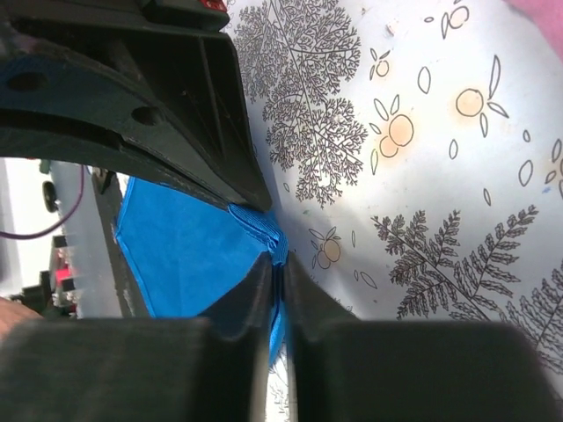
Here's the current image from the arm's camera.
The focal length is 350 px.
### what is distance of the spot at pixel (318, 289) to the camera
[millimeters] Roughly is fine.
99

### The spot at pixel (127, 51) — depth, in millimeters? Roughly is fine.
98

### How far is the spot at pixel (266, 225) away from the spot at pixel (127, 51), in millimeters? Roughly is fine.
84

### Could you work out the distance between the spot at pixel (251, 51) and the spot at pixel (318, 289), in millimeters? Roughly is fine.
143

